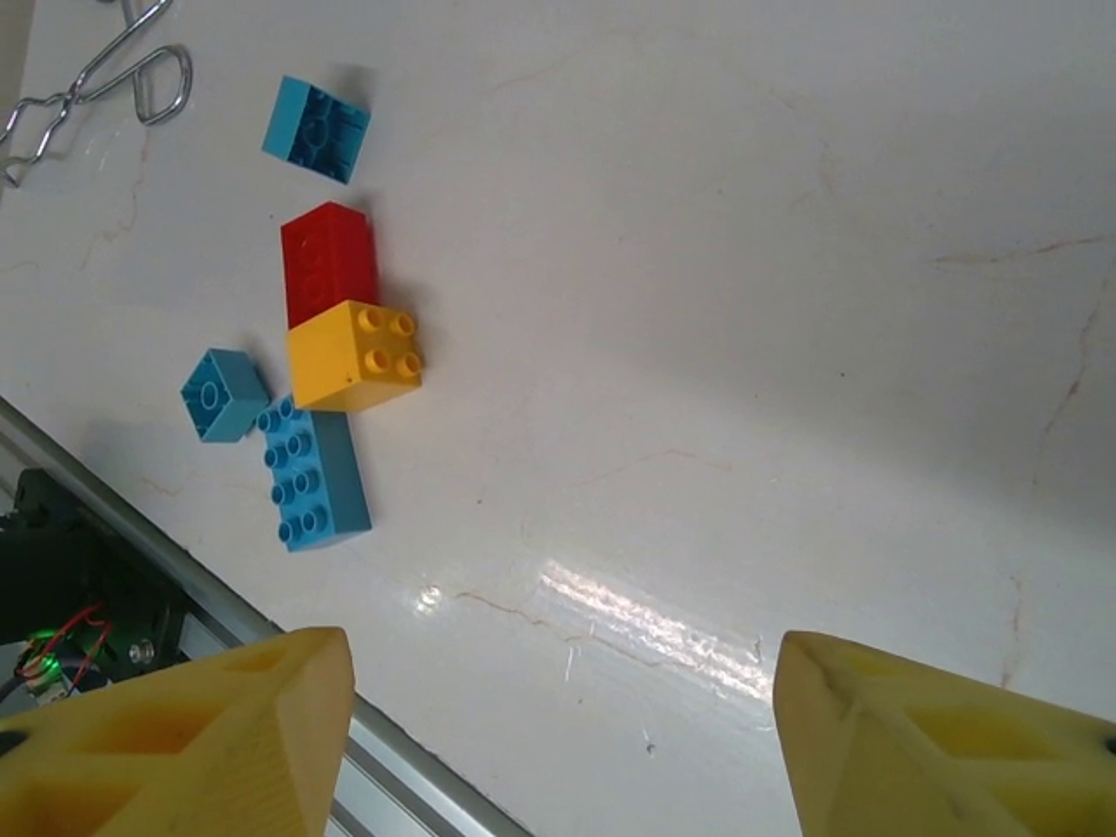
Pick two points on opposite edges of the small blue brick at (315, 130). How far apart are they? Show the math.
True size ≈ 3.1 cm
Edges: (301, 166), (330, 94)
Size in pixels = √((330 - 301)² + (166 - 94)²) = 78 px
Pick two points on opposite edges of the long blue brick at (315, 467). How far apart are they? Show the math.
True size ≈ 3.7 cm
Edges: (273, 477), (356, 459)
Size in pixels = √((356 - 273)² + (477 - 459)²) = 85 px
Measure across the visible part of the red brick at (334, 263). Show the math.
True size ≈ 3.8 cm
Edges: (285, 267), (375, 260)
Size in pixels = √((375 - 285)² + (267 - 260)²) = 90 px
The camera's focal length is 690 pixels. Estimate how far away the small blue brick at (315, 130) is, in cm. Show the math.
Distance from the camera = focal length × true size / size in pixels = 690 × 3.1 / 78 = 27.4 cm
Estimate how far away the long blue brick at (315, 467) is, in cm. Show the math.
Distance from the camera = focal length × true size / size in pixels = 690 × 3.7 / 85 = 30.0 cm
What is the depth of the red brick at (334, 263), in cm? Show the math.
Distance from the camera = focal length × true size / size in pixels = 690 × 3.8 / 90 = 29.1 cm
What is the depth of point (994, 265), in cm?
17.0
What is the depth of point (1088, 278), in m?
0.16
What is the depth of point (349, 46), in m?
0.30
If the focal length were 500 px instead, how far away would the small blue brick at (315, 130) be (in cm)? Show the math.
Distance from the camera = focal length × true size / size in pixels = 500 × 3.1 / 78 = 19.9 cm
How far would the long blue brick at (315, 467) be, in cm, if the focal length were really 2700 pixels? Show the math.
Distance from the camera = focal length × true size / size in pixels = 2700 × 3.7 / 85 = 117.5 cm
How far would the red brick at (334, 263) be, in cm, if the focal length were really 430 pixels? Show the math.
Distance from the camera = focal length × true size / size in pixels = 430 × 3.8 / 90 = 18.2 cm
